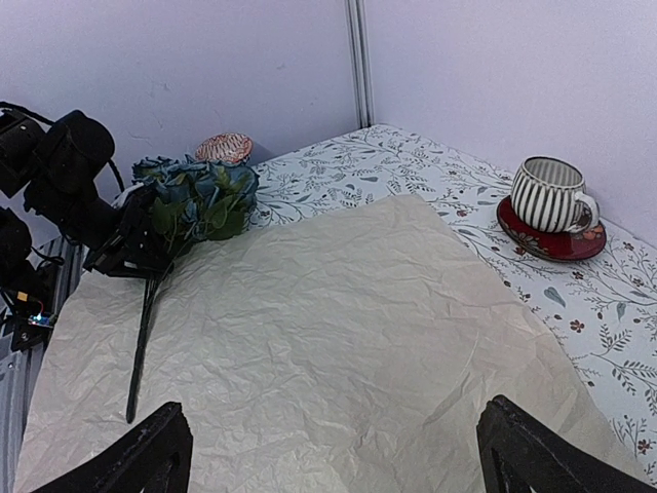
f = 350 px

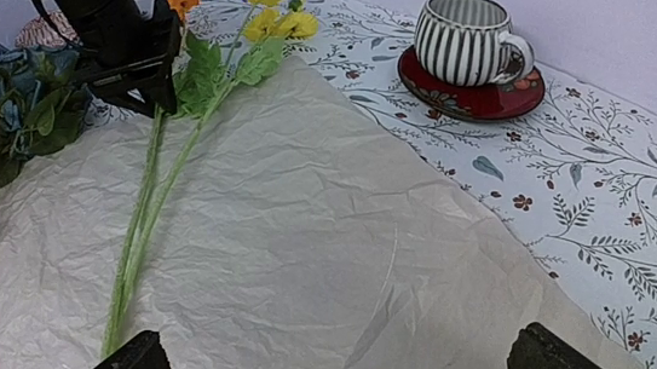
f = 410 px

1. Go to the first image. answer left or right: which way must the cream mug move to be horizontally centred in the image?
left
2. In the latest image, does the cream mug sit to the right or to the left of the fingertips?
right
